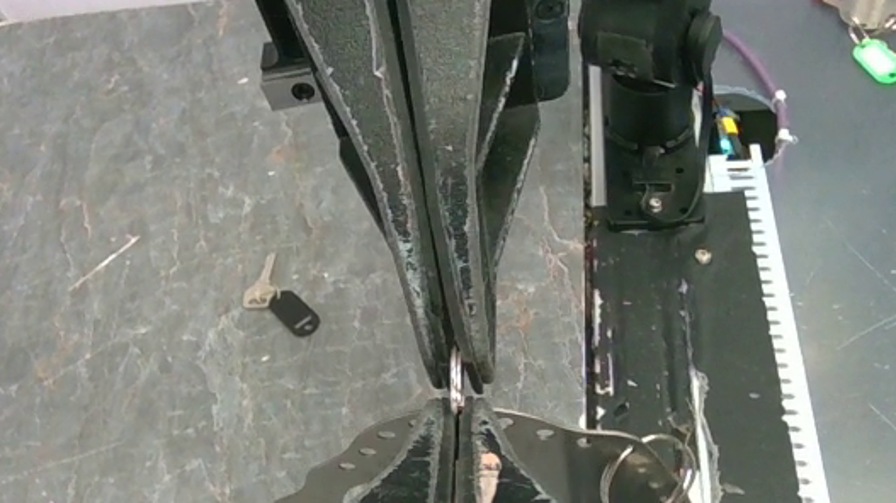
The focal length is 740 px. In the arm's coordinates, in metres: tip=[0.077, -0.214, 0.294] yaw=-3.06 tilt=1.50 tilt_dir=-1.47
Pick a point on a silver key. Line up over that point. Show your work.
Silver key: at (262, 293)
Where the gripper would land: (457, 413)
Gap right in the picture ≈ -0.201 m
Gap up in the picture ≈ 0.265 m
Picture right, in the arm's axes = (cos(yaw), sin(yaw)) = (cos(-3.06), sin(-3.06)) = (-0.997, -0.082)
Picture up, in the arm's axes = (-sin(yaw), cos(yaw)) = (0.082, -0.997)
Move = gap right × picture right + gap up × picture up = -0.201 × (-0.997, -0.082) + 0.265 × (0.082, -0.997) = (0.222, -0.248) m
Target = tip + move = (0.077, -0.214) + (0.222, -0.248) = (0.299, -0.462) m
Length of the move = √(0.222² + (-0.248)²) = 0.333 m
Lined up before the move (within 0.02 m)? 0.333 ≥ 0.02, so no
